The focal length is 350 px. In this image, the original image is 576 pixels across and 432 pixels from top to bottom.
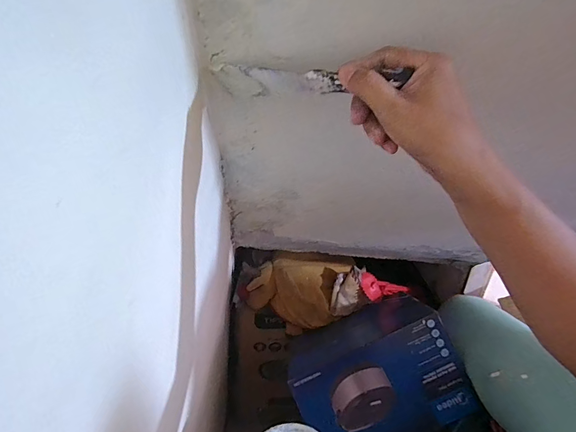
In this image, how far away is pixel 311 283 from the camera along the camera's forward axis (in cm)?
115.5

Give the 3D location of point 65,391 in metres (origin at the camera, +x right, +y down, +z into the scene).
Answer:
(-0.113, 0.090, 0.180)

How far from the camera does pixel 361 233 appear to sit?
0.942 metres

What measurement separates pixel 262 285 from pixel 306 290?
0.148 m

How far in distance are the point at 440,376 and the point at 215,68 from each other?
35.42 inches

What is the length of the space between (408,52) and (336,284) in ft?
3.082

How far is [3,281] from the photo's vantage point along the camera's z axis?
0.545 feet

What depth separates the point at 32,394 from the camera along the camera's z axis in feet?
0.532

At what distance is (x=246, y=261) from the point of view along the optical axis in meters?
1.215

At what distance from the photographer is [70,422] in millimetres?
179

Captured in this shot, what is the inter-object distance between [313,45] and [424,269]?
1268 millimetres

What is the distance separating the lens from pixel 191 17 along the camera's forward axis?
0.300 meters

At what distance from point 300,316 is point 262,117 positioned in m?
0.840

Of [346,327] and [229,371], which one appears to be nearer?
[346,327]

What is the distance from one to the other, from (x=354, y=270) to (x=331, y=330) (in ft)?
0.756

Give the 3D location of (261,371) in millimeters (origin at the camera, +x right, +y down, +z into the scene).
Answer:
(-101, 588, 1321)

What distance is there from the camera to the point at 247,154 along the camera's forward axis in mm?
528

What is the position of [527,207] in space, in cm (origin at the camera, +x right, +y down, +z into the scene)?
(18.4, -0.7, 26.5)

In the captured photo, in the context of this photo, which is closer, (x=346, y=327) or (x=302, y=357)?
(x=302, y=357)

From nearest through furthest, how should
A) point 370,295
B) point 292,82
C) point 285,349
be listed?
1. point 292,82
2. point 370,295
3. point 285,349

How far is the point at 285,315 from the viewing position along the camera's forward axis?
1.152 metres

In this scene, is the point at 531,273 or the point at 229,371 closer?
the point at 531,273

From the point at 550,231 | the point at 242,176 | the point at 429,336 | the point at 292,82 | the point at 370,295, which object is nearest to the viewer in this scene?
the point at 550,231
